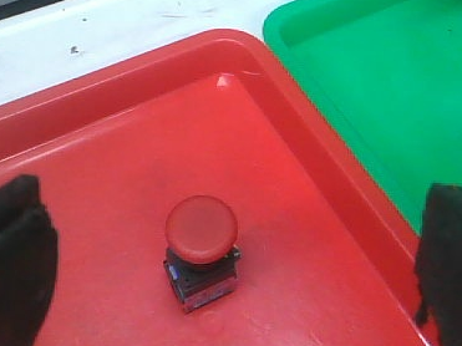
**Question:** Suppose the green tray located at 456,70 and a cup placed at the exact middle of the image trade positions. Which way does the green tray located at 456,70 travel, right or left?
**Answer:** Left

**Question:** If you covered the half of the photo that does show the green tray located at 456,70, which half would stay visible, right or left?
**Answer:** Left

